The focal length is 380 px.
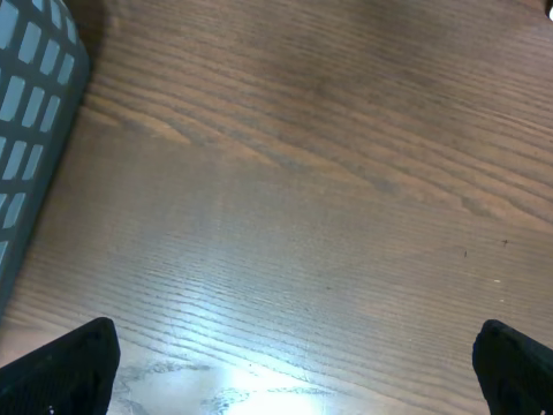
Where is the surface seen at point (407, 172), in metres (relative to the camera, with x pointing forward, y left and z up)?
(0.323, -0.115, 0.031)

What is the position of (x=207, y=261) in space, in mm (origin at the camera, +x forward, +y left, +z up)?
(325, 59, -46)

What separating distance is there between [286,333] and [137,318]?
0.13 metres

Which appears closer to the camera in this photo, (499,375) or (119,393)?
(499,375)

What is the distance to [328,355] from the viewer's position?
325 millimetres

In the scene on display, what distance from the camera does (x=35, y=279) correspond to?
0.33m

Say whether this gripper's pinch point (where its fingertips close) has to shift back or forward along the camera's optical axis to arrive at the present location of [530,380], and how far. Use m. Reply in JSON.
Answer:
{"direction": "back", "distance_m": 0.024}

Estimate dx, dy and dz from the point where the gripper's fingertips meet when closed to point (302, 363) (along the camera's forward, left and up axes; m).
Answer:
(0.230, -0.019, -0.103)

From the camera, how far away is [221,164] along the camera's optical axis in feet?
1.06

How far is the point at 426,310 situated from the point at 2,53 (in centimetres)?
35.0

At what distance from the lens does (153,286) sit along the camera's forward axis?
32.6 centimetres

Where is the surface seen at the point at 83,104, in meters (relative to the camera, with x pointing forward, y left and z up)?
(0.325, 0.164, 0.088)

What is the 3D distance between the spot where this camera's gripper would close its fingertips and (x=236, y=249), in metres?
0.23

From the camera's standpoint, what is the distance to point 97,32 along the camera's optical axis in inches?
12.76

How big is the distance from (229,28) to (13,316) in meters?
0.31

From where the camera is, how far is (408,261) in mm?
324

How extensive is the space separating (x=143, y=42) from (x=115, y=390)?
30.0cm

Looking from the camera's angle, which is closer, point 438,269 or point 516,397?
point 516,397

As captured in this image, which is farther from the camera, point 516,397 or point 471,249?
point 471,249

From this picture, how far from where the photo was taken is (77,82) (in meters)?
0.30

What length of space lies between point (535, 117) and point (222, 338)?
339mm

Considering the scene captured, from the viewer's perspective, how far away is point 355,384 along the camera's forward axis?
0.33m

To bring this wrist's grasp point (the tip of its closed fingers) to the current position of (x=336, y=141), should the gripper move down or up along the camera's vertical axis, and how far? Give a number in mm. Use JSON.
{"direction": "up", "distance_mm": 91}

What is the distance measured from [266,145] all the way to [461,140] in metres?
0.17

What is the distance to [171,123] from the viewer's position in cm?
32.4
